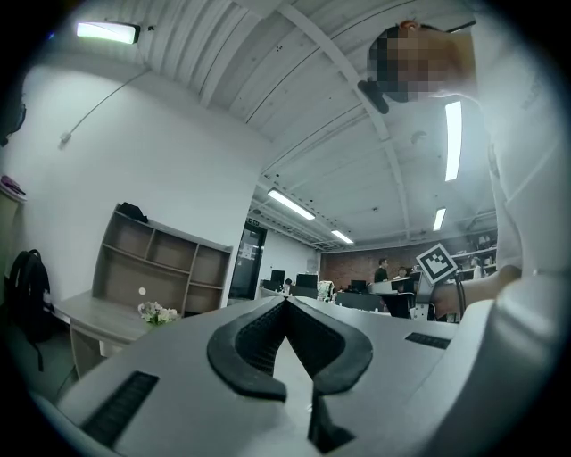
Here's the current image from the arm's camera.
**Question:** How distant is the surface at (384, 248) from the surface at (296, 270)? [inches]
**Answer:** 133.3 in

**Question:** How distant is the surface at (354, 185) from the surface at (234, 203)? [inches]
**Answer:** 84.2 in

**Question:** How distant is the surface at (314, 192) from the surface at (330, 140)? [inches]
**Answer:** 47.3 in

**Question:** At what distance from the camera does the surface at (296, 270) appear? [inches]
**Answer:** 196.8 in

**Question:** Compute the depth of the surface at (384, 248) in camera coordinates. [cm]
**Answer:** 413.0 cm

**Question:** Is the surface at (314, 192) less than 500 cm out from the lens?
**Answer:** yes

